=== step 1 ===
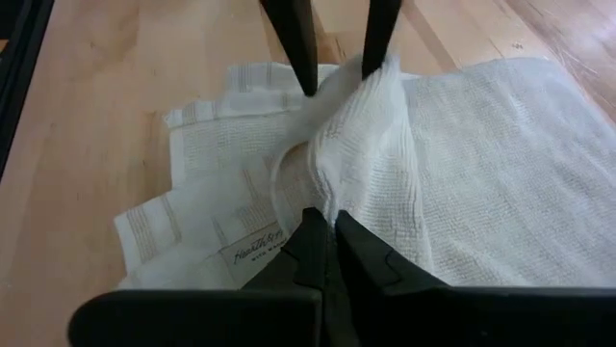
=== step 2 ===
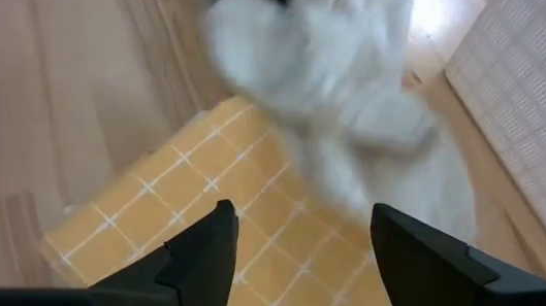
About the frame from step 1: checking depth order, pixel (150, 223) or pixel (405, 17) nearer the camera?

Closer: pixel (150, 223)

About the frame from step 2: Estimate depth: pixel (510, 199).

It's 314 millimeters away.

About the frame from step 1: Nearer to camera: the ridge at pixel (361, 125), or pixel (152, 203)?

the ridge at pixel (361, 125)

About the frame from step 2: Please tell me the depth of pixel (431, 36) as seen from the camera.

About 393 millimeters from the camera.

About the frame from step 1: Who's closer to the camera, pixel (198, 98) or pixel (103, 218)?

It looks like pixel (103, 218) is nearer.

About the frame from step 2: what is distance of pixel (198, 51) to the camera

358 millimeters, roughly.

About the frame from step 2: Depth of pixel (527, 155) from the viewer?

Close to 294 millimeters.

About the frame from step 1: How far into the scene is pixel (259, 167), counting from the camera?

Its depth is about 165 millimeters.

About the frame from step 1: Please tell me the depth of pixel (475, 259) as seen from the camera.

The depth is 145 millimeters.

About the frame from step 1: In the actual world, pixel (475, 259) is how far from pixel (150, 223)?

roughly 155 millimeters

